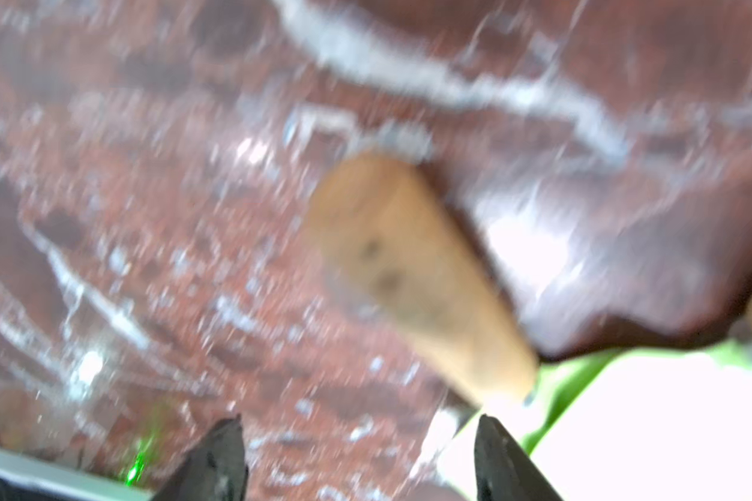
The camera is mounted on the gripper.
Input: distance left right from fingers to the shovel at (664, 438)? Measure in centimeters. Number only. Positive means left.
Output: -10.0
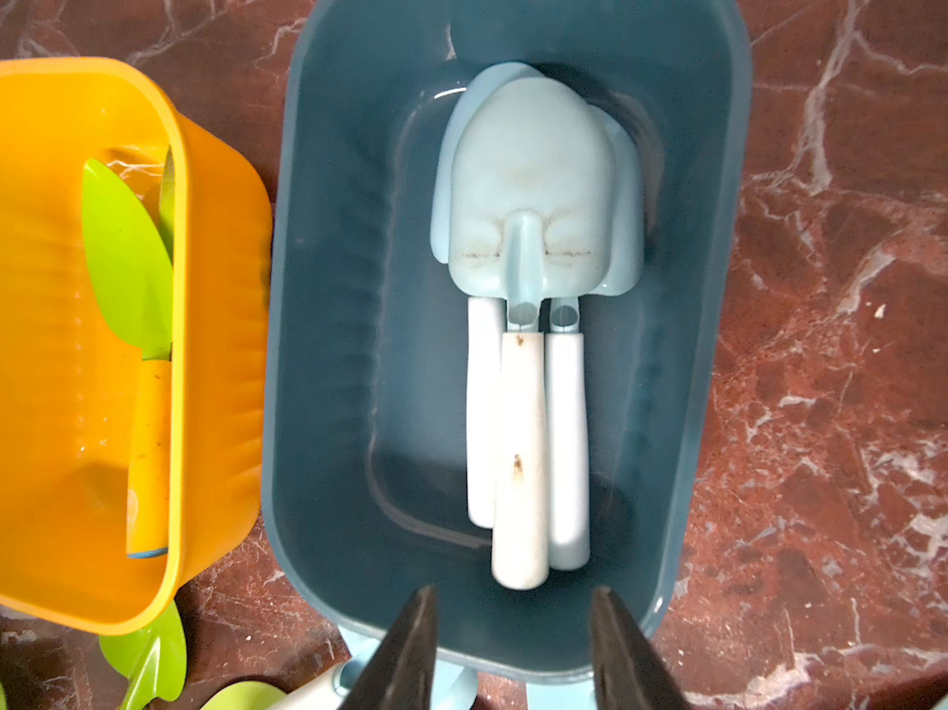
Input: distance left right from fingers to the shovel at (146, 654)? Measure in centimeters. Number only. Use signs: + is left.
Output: 24.0
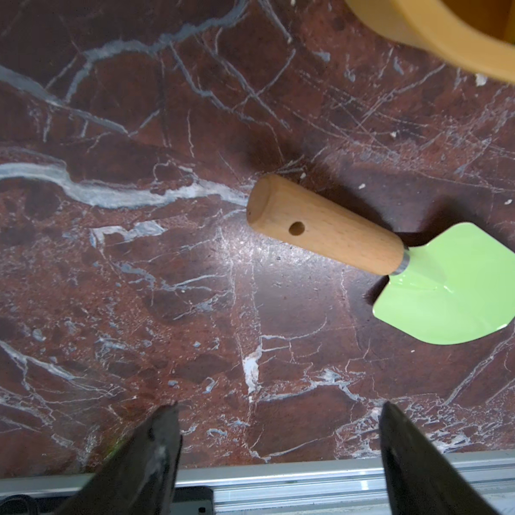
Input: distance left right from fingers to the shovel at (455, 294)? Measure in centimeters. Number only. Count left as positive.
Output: -10.9
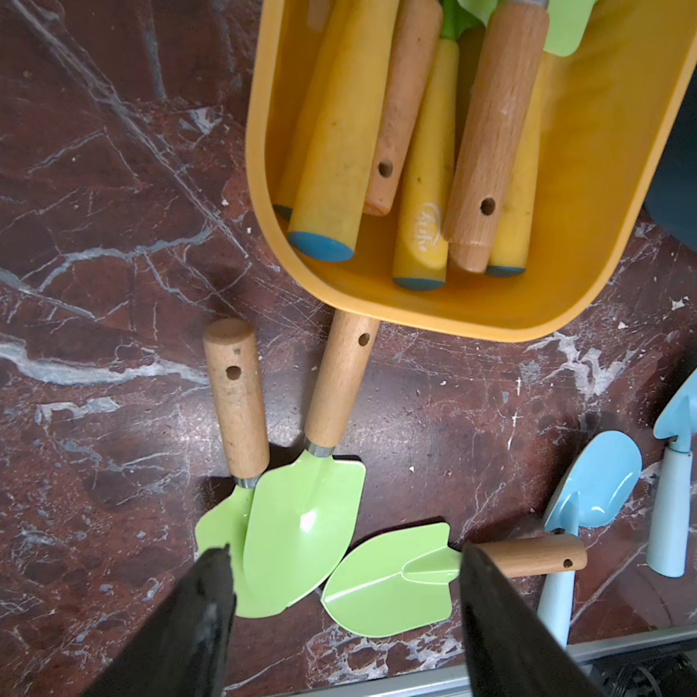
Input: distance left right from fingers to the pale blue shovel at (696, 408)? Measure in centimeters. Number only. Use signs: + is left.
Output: -27.9
